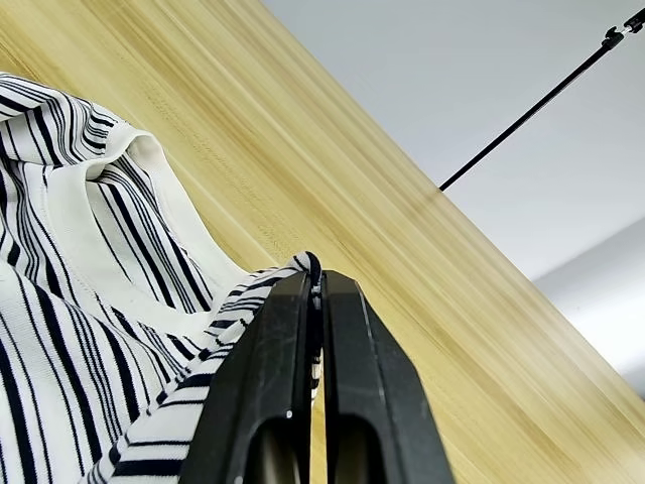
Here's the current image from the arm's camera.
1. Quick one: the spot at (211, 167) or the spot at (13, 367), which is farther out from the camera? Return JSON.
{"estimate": "spot at (211, 167)"}
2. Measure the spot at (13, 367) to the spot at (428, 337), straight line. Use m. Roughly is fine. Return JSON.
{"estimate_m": 0.31}
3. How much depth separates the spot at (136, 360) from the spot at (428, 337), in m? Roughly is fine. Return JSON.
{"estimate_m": 0.18}
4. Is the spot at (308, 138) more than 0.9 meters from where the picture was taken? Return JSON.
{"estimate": false}
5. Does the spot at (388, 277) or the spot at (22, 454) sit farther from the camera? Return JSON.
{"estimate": "spot at (388, 277)"}
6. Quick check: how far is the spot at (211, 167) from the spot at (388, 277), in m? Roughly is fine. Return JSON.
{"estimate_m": 0.21}
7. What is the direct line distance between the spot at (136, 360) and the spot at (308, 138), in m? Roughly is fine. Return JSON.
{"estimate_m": 0.39}
